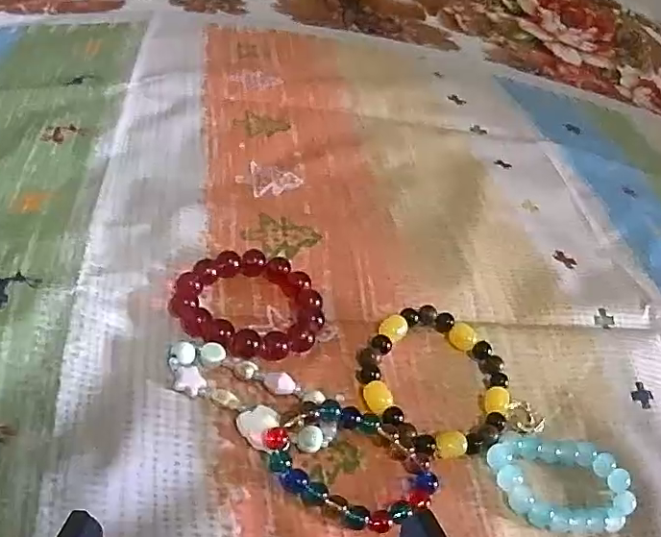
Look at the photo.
camera range to the spot at pixel (578, 153): 53 cm
the spot at pixel (462, 12) distance from lens: 79 cm
shallower of the spot at pixel (278, 420) and the spot at pixel (281, 6): the spot at pixel (278, 420)
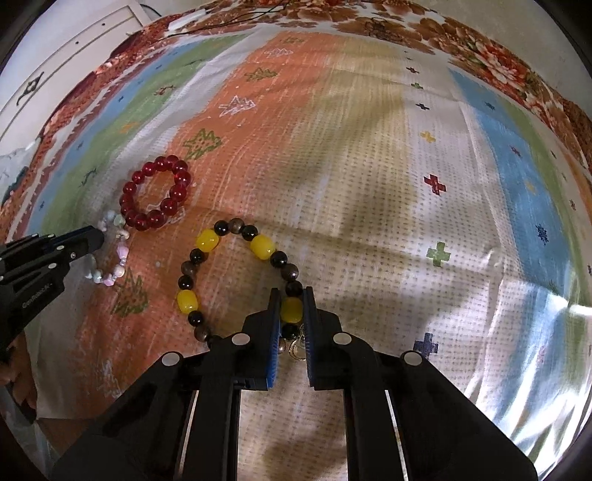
camera range to the spot at pixel (209, 284): 13 cm
the spot at pixel (224, 152) distance from lens: 17 cm
shallower of the spot at pixel (234, 275) and the spot at pixel (197, 158): the spot at pixel (234, 275)
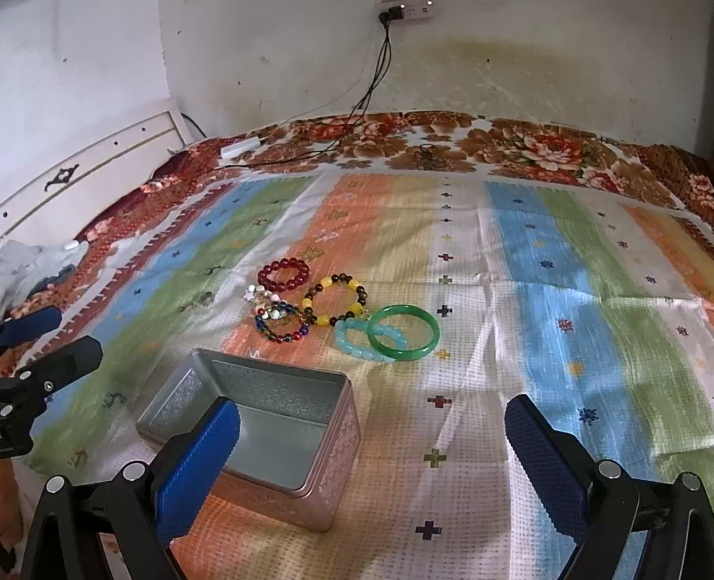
camera range to the spot at pixel (218, 96): 108 cm
the spot at pixel (185, 523) distance from lens: 6 cm
shallower of the spot at pixel (552, 372) and the spot at pixel (182, 104): the spot at pixel (552, 372)
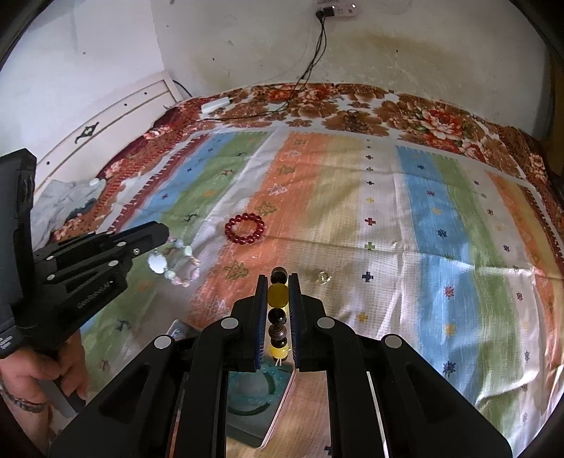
camera range to the spot at pixel (280, 91): 84 cm
the spot at pixel (347, 254) distance from lens: 31 cm
shallower of the spot at pixel (157, 94) and the spot at pixel (269, 171): the spot at pixel (269, 171)
